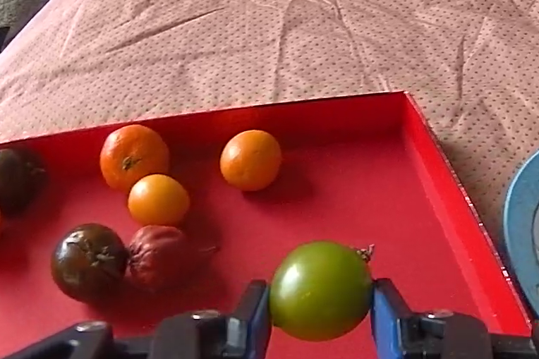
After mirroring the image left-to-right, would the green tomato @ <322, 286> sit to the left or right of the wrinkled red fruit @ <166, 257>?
left
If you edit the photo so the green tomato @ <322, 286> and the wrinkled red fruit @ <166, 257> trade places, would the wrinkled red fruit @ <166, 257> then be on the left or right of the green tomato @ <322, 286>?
right
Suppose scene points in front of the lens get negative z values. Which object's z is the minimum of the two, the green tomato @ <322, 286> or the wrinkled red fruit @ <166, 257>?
the wrinkled red fruit
